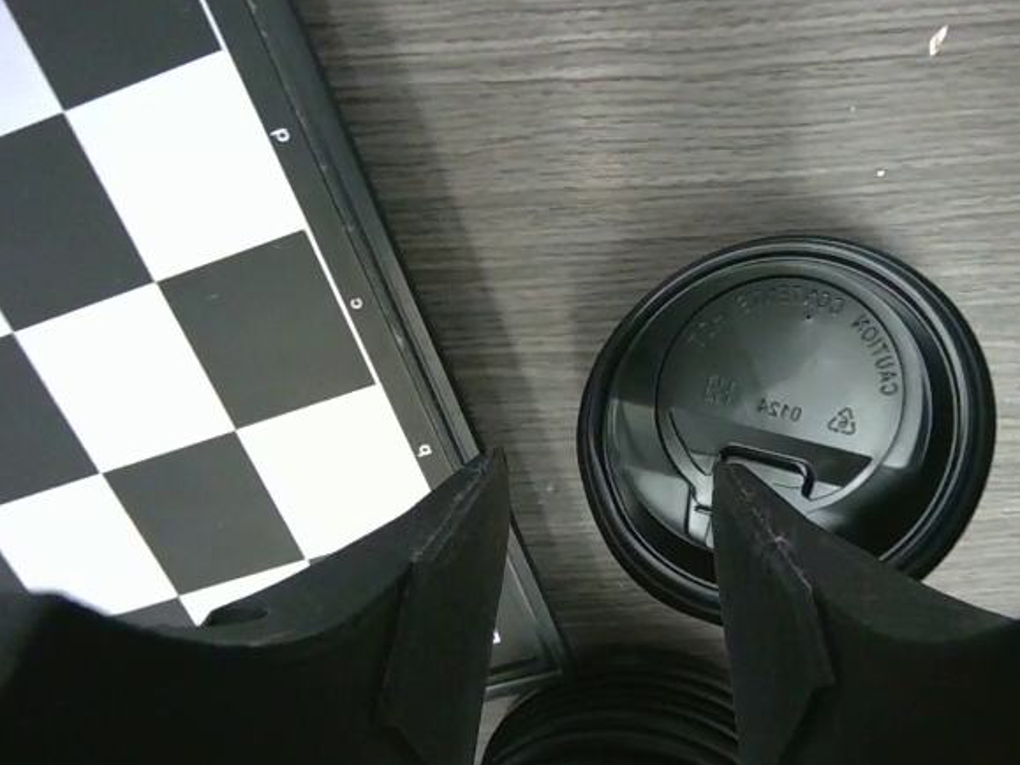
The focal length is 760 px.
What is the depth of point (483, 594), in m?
0.121
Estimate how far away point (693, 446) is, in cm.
17.6
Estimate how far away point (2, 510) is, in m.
0.179
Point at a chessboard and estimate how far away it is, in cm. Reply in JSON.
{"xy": [145, 439], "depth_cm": 17.1}
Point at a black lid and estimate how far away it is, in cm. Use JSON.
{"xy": [793, 363], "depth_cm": 17.0}
